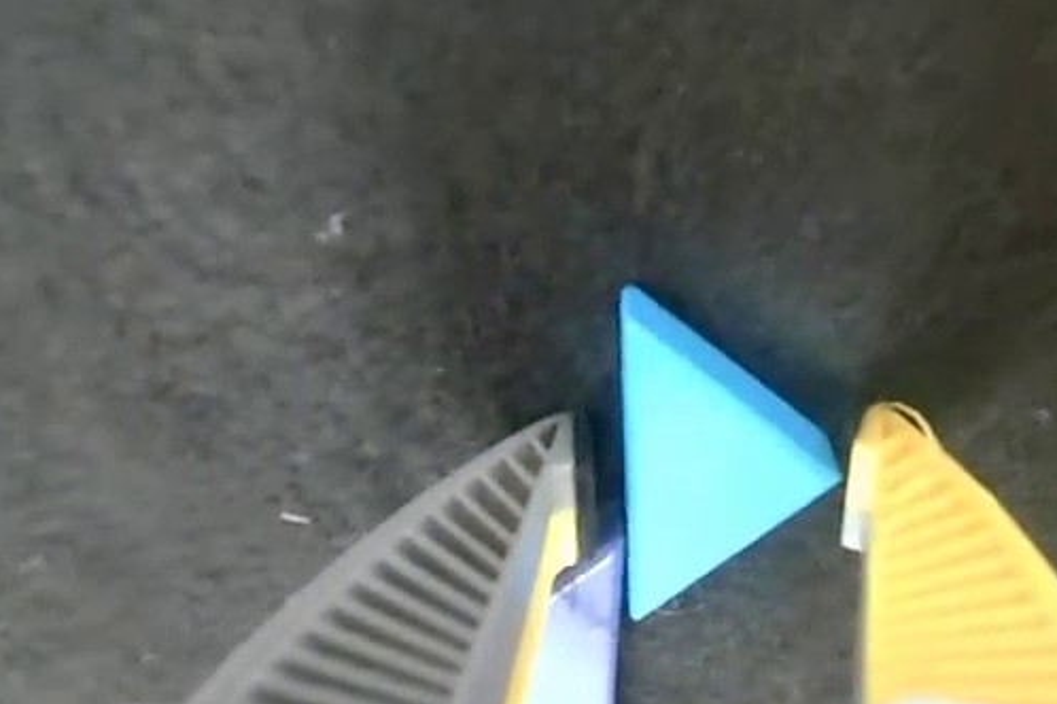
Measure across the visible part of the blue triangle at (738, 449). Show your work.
Physical size ≈ 2.4 cm
Opposite edges: (625, 452), (831, 447)
Apparent size = √((831 - 625)² + (452 - 447)²) = 206 px
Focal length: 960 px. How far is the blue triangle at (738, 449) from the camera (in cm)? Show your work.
Distance = focal length × physical size / apparent size = 960 × 2.4 / 206 = 11.2 cm
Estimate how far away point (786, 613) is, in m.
0.128
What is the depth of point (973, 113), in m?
0.091
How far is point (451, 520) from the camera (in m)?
0.101
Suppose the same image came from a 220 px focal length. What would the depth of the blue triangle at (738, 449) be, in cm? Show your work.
Distance = focal length × physical size / apparent size = 220 × 2.4 / 206 = 2.6 cm
